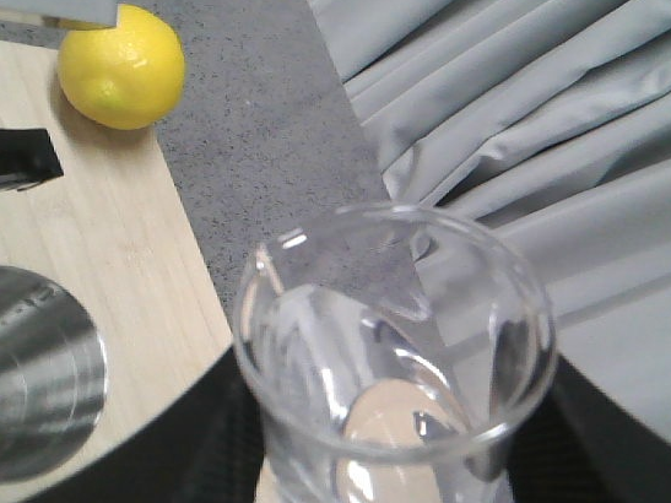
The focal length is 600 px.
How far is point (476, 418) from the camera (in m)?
0.13
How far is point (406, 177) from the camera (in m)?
0.70
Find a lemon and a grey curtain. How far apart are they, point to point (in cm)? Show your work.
Lemon: pixel (122, 65), depth ≈ 31.5 cm
Grey curtain: pixel (550, 70), depth ≈ 59.5 cm
Difference in the image plane ≈ 30.2 cm
Depth difference = 59.5 - 31.5 = 28.0 cm
Total distance = √(difference in the image plane² + depth difference²) = √(30.2² + 28.0²) = 41.2 cm
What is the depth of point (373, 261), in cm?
11.6
